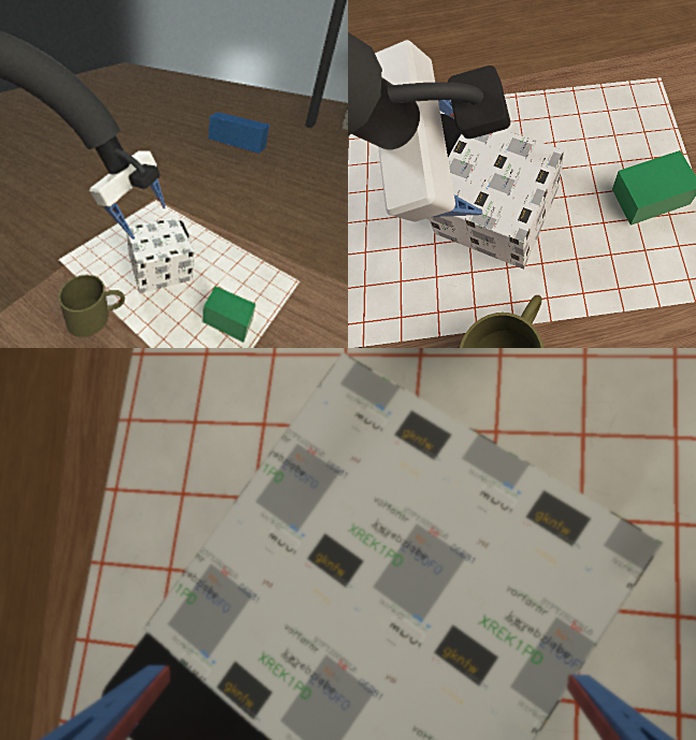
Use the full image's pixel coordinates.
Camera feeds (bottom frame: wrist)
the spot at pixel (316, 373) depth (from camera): 281 millimeters
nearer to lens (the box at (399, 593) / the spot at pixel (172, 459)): The box at (399, 593)
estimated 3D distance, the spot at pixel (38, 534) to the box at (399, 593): 1413 millimeters
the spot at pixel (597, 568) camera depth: 150 millimeters
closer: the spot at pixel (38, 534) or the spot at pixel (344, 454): The spot at pixel (344, 454)
